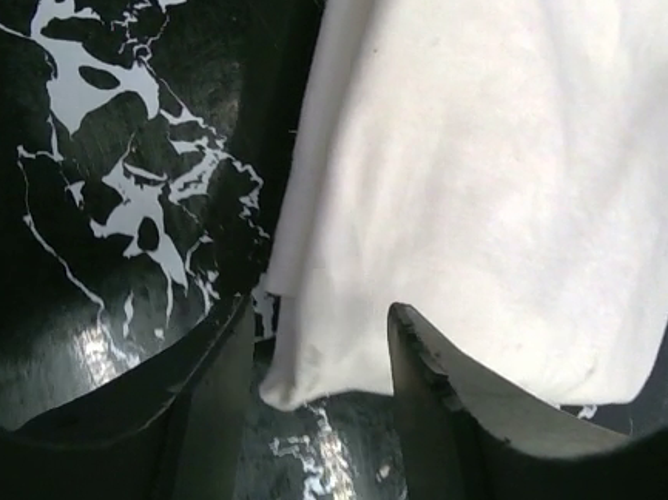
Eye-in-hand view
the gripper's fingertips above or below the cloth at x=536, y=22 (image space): Below.
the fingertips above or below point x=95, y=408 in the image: Above.
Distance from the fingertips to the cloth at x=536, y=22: 4.9 inches.
